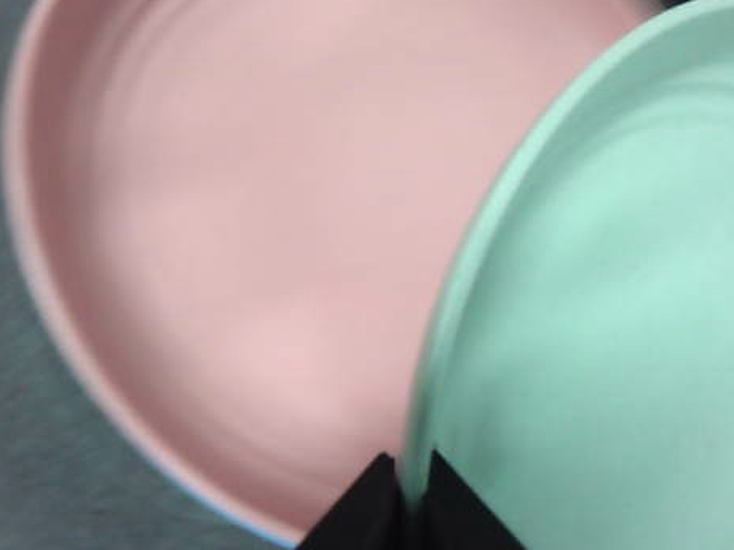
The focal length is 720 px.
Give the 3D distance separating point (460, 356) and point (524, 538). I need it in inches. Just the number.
1.6
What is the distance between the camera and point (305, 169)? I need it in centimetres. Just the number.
22.7
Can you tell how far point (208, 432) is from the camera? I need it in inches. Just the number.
7.8
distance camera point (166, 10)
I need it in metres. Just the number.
0.228
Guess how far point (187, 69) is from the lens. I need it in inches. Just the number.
8.9
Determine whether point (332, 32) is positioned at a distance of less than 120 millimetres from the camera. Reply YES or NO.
NO
